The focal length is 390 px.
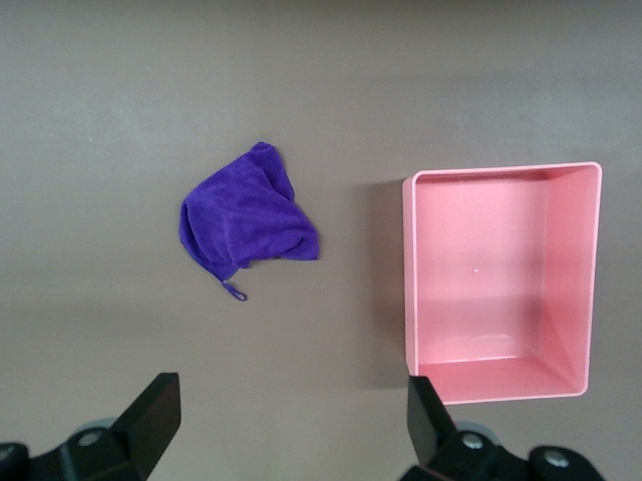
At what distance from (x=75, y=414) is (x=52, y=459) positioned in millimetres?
676

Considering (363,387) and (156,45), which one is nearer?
(156,45)

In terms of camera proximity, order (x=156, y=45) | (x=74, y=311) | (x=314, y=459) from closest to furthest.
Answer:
(x=156, y=45) → (x=74, y=311) → (x=314, y=459)

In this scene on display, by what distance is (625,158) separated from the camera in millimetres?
585

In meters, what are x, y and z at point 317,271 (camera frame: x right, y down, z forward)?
(-0.009, 0.045, 0.607)

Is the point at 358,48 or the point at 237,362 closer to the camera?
the point at 358,48

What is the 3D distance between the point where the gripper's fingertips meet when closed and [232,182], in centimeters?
44.5

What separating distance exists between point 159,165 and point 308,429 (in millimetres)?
488

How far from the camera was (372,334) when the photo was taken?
24.59 inches

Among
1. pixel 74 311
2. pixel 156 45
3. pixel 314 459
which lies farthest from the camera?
pixel 314 459

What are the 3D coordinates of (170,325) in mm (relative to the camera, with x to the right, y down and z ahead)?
(-245, 133, 617)

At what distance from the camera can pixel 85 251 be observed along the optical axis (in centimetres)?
59.5

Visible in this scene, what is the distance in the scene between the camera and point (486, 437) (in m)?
0.105

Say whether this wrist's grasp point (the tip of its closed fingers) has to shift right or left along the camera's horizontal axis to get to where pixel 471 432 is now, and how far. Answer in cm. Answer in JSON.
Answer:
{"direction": "right", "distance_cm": 5.2}

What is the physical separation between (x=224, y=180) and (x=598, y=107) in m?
0.565

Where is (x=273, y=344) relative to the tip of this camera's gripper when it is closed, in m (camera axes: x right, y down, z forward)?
(-0.070, 0.105, 0.462)

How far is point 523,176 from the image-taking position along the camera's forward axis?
23.04 inches

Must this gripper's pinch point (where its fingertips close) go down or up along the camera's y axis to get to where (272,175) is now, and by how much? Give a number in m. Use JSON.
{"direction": "up", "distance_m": 0.158}

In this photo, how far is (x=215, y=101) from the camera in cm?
56.2

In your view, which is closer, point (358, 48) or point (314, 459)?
point (358, 48)

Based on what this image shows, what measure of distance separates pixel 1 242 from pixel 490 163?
0.754m

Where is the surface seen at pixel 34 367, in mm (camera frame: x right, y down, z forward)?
(-469, 204, 624)

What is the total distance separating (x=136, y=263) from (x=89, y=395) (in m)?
0.243

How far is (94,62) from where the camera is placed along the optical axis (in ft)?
1.804

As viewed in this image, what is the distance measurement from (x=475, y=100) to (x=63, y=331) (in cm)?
73.1

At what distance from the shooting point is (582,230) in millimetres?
530

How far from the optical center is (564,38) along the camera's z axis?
55.5 cm
